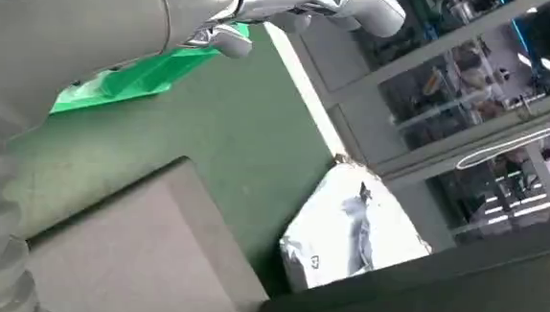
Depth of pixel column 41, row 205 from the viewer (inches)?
Around 9.5in.

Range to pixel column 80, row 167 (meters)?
Around 0.271m.

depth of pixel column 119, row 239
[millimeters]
Around 242mm.

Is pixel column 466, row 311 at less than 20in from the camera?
Yes.

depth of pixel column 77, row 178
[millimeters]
Around 267mm.

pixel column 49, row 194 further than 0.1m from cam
Yes.

